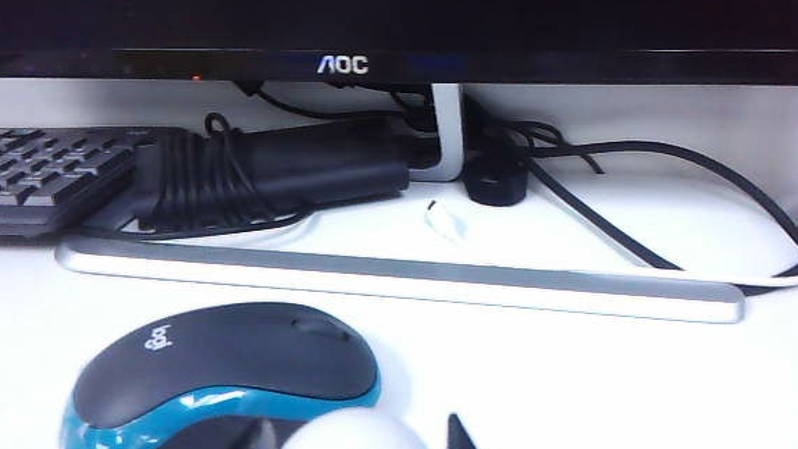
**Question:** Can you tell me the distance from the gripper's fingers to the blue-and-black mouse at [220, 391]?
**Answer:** around 9.9 centimeters

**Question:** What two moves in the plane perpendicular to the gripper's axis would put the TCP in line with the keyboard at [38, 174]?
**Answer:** left: 20.1 centimeters, down: 9.4 centimeters

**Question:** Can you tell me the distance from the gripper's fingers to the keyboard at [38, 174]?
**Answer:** around 31.6 centimeters

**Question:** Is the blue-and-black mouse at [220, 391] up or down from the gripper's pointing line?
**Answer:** down

